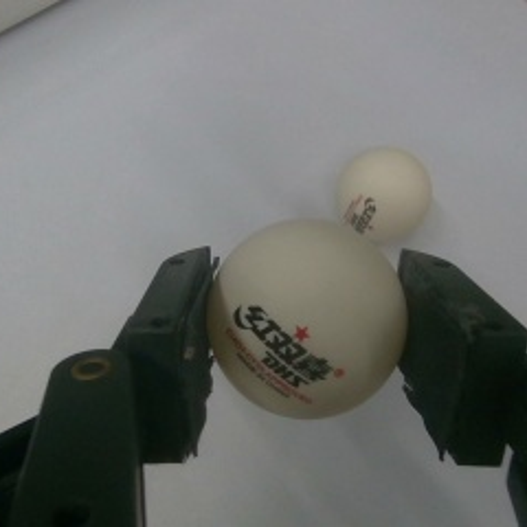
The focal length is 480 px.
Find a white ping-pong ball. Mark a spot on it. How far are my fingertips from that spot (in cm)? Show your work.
Where the fingertips would meet: pixel (293, 290), depth ~ 11.2 cm
White ping-pong ball: pixel (304, 319), depth ~ 7.2 cm
Ahead = object depth - fingertip depth = 7.2 - 11.2 = -4.0 cm
Right of the fingertips ~ -0.2 cm
Down from the fingertips ~ 0.2 cm
Straight-line distance = sqrt(ahead**2 + right**2 + down**2) = sqrt((-4.0)**2 + (-0.2)**2 + 0.2**2) = 4.0 cm
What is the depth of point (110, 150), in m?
0.237
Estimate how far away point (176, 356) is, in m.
0.064
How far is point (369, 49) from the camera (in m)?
0.267
